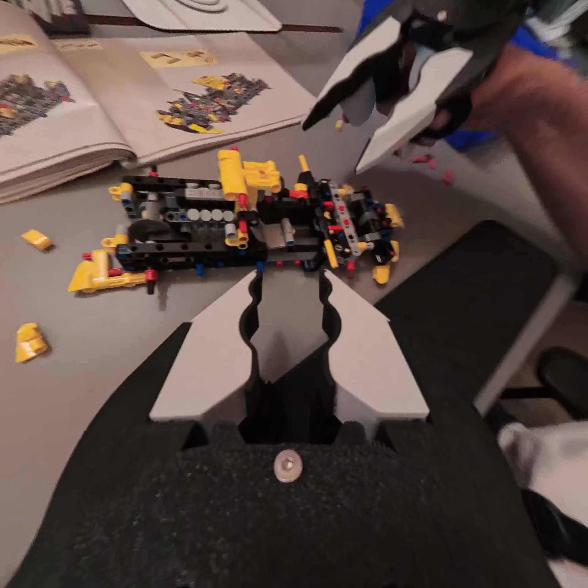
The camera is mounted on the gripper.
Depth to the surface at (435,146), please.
37.9 centimeters

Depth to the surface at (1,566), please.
11.5 centimeters

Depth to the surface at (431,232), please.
29.1 centimeters

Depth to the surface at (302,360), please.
18.2 centimeters

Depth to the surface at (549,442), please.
19.1 centimeters

